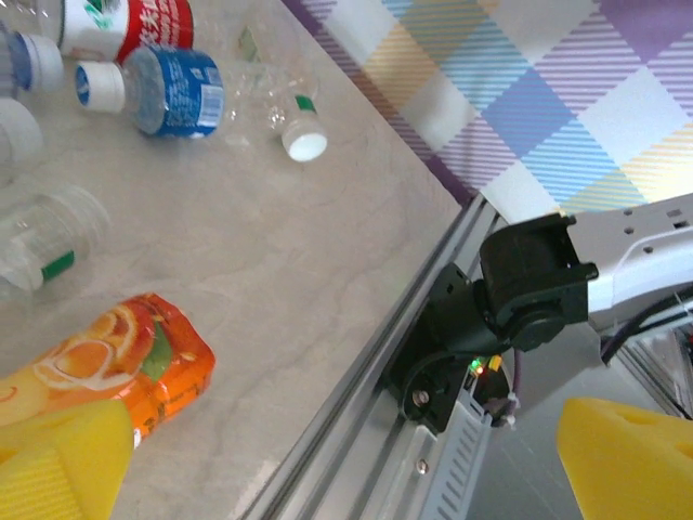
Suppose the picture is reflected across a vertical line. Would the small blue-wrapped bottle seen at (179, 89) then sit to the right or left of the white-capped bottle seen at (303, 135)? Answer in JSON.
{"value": "right"}
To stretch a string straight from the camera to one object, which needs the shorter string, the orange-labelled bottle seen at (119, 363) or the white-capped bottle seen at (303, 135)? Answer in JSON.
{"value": "the orange-labelled bottle"}
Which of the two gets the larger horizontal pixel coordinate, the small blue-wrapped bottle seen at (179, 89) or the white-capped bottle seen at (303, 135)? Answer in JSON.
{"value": "the white-capped bottle"}
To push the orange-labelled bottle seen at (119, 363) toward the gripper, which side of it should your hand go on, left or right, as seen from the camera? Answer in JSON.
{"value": "left"}
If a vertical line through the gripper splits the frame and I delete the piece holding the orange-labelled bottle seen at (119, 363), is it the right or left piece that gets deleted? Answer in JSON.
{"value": "left"}
